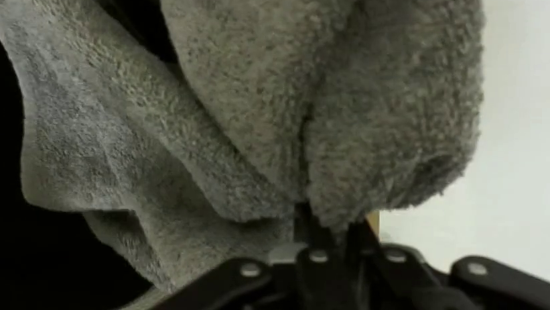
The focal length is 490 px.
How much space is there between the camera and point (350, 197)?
0.472 ft

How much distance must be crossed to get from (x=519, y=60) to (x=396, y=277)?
81.4 centimetres

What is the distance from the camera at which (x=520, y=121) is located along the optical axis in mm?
832

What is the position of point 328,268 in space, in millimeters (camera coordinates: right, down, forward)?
(13, 27, 116)

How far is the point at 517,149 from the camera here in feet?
2.755

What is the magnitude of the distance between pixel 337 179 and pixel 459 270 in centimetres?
4.0

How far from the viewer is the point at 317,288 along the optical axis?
0.107 meters

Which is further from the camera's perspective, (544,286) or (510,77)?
(510,77)

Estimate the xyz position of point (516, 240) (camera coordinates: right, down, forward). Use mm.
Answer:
(407, 146, 851)

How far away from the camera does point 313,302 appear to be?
10.0 centimetres

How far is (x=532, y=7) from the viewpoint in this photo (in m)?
0.813

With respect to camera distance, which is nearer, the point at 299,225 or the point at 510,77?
the point at 299,225

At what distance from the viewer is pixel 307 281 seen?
113mm

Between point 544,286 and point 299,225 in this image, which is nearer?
point 544,286

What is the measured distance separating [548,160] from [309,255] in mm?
802

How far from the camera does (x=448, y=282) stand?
0.124m

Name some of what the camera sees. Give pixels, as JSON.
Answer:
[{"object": "towel", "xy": [241, 88]}]
